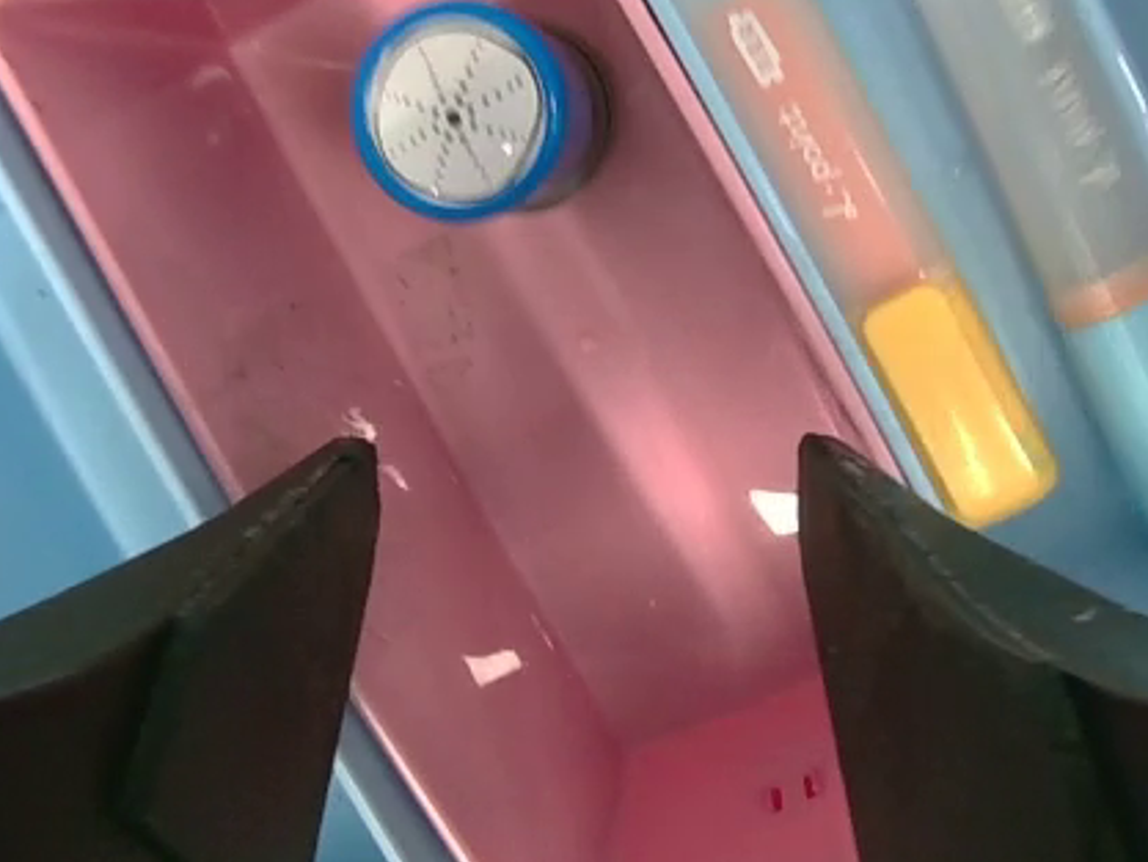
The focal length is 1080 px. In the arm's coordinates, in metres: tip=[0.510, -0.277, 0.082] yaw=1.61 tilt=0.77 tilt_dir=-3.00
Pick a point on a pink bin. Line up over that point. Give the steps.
Pink bin: pixel (642, 571)
Going straight down, the gripper lands at: (610, 397)
Error right in the picture ≈ 0.006 m
Error up in the picture ≈ -0.033 m
Picture right, in the arm's axes = (cos(yaw), sin(yaw)) = (cos(1.61), sin(1.61)) = (-0.039, 0.999)
Picture up, in the arm's axes = (-sin(yaw), cos(yaw)) = (-0.999, -0.039)
Move = error right × picture right + error up × picture up = 0.006 × (-0.039, 0.999) + (-0.033) × (-0.999, -0.039) = (0.033, 0.007) m
Goal = tip + move = (0.510, -0.277) + (0.033, 0.007) = (0.543, -0.270) m
Length of the move = √(0.033² + 0.007²) = 0.034 m
Lined up before the move (within 0.02 m)? 0.034 ≥ 0.02, so no
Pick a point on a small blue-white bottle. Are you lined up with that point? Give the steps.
Small blue-white bottle: pixel (466, 114)
Going straight down, the gripper lands at: (610, 397)
Error right in the picture ≈ -0.012 m
Error up in the picture ≈ 0.047 m
Picture right, in the arm's axes = (cos(yaw), sin(yaw)) = (cos(1.61), sin(1.61)) = (-0.039, 0.999)
Picture up, in the arm's axes = (-sin(yaw), cos(yaw)) = (-0.999, -0.039)
Move = error right × picture right + error up × picture up = -0.012 × (-0.039, 0.999) + 0.047 × (-0.999, -0.039) = (-0.046, -0.014) m
Goal = tip + move = (0.510, -0.277) + (-0.046, -0.014) = (0.464, -0.291) m
Length of the move = √((-0.046)² + (-0.014)²) = 0.048 m
Lined up (within 0.02 m)? 0.048 ≥ 0.02, so no
